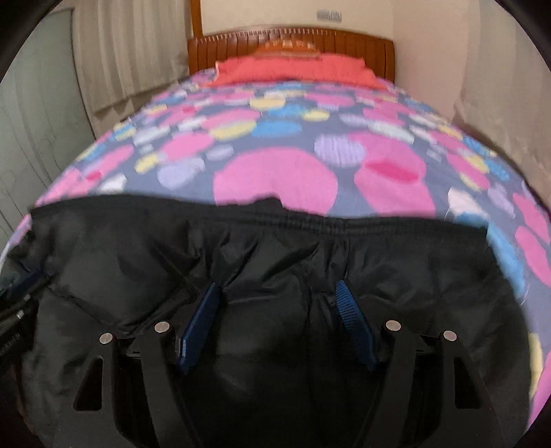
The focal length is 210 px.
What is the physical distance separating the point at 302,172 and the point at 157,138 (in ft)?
1.258

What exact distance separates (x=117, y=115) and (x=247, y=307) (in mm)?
2298

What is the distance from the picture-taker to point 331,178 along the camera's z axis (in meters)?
0.249

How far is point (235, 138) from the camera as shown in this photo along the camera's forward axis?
0.348 metres

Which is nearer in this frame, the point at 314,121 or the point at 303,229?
the point at 303,229

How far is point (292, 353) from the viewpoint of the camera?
92mm

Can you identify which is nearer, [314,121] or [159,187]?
[159,187]

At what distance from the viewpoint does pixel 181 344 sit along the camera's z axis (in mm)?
61

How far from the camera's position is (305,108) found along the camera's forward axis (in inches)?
18.00

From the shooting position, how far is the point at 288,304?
111mm

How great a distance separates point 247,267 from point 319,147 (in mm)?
248

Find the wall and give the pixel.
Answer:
(328, 15)

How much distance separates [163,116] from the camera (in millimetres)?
555

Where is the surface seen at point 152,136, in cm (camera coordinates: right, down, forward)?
(-31.7, -23.9, 42.3)

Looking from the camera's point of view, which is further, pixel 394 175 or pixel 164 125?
pixel 164 125

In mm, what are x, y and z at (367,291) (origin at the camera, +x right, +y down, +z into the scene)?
(55, 37, 120)

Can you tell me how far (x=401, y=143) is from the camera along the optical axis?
1.077ft

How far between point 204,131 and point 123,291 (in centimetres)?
38.8
